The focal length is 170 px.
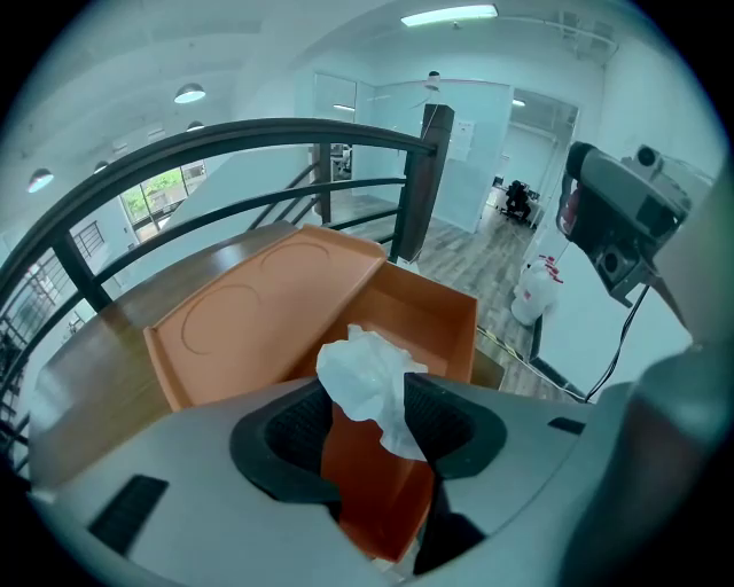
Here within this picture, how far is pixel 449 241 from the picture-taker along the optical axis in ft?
7.980

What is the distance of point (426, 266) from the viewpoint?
1.925 meters

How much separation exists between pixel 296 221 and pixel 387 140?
1789 mm

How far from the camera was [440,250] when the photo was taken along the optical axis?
7.274 ft

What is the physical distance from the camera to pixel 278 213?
180.2 cm

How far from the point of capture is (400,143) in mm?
665

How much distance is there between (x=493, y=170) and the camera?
2.163m

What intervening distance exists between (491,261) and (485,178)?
5.147ft

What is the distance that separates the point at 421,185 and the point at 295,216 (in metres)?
1.625

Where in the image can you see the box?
(424,317)

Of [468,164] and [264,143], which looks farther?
[468,164]

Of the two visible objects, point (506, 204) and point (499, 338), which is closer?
point (499, 338)

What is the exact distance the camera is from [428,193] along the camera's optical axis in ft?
3.673

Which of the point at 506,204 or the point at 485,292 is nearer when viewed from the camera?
the point at 485,292

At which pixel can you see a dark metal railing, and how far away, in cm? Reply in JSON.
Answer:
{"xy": [424, 185], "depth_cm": 107.7}

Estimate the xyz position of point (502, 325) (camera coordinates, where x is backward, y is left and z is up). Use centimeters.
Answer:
(-137.0, -126.3, -30.1)

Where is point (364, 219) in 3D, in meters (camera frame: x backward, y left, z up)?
(-0.904, 0.020, 0.403)

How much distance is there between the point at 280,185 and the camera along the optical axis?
166.3 centimetres

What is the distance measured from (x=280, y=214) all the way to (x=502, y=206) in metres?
5.895
